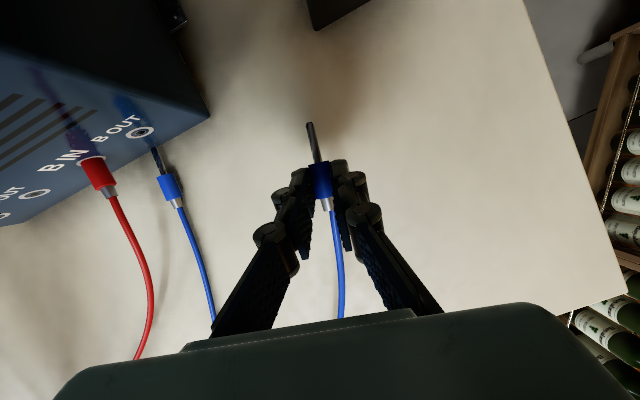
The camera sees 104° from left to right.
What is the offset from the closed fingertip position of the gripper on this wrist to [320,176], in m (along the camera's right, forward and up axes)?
(-0.001, 0.008, 0.010)

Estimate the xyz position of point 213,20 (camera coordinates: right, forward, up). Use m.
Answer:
(-0.102, 0.241, 0.173)

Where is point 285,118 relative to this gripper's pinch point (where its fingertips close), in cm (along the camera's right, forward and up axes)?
(-3.6, 7.8, 7.4)

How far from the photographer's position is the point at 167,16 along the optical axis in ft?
0.79

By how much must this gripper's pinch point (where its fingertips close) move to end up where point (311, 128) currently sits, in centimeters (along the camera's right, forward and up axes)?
(-0.8, 0.9, 4.5)

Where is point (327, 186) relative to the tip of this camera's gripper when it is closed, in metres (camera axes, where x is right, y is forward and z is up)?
(0.004, 0.009, 0.003)

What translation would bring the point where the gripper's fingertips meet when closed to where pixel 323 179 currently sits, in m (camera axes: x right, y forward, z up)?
(0.001, 0.008, 0.008)

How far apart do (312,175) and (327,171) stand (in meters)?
0.01

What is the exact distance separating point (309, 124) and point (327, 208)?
2.43 inches

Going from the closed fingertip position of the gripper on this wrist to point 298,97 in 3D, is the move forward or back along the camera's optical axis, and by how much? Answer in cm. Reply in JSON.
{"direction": "forward", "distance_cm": 7.4}

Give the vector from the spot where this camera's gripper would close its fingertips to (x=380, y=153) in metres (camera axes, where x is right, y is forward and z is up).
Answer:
(0.057, 0.074, 0.039)

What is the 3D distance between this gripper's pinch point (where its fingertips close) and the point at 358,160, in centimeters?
9.2

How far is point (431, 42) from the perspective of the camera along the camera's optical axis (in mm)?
225

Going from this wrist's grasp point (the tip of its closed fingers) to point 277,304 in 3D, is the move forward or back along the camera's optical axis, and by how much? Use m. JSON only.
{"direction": "back", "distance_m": 0.066}

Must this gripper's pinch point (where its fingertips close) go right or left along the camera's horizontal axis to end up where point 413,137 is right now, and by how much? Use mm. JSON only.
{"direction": "right", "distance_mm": 88}

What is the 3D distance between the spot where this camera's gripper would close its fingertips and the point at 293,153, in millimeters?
96

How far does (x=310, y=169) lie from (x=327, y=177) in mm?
14

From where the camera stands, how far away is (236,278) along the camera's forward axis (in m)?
0.28

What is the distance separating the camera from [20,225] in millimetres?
299

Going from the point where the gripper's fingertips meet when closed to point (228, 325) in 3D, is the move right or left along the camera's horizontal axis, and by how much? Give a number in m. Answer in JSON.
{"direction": "left", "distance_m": 0.029}
